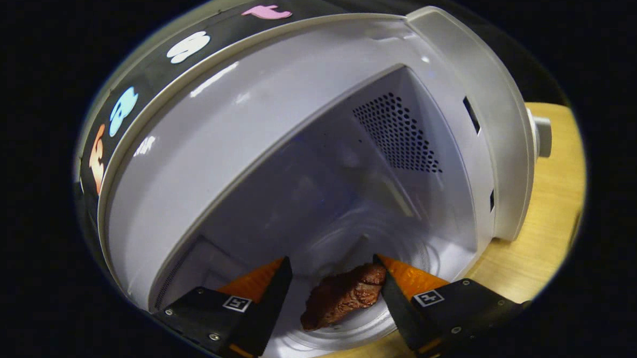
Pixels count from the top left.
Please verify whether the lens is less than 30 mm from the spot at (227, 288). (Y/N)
N

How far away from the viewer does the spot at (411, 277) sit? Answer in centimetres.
Around 8.3 cm

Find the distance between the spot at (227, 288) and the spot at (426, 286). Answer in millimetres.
Around 125 mm

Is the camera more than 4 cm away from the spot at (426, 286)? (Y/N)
Y

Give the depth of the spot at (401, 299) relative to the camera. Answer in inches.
Around 2.7 in

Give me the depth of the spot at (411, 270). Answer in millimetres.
Around 92 mm

